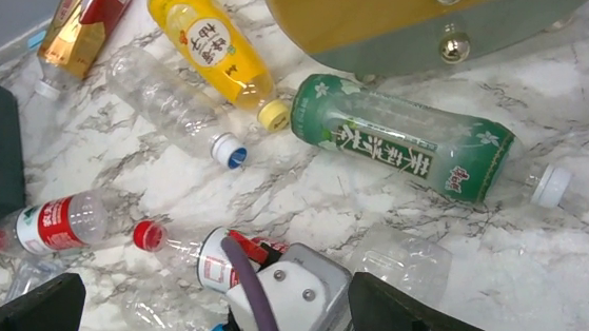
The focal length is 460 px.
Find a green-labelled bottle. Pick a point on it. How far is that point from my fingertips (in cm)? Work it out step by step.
Where the fingertips would meet: at (213, 280), depth ≈ 14.9 cm
Green-labelled bottle: at (455, 152), depth ≈ 33.2 cm
Forward = object depth - fingertip depth = 33.2 - 14.9 = 18.3 cm
Right of the fingertips ≈ 16.9 cm
Down from the fingertips ≈ -7.1 cm
Distance = sqrt(forward^2 + right^2 + down^2) = sqrt(18.3^2 + 16.9^2 + (-7.1)^2) = 25.9 cm
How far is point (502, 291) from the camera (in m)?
0.360
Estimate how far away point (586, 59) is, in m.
0.359
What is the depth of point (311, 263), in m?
0.221
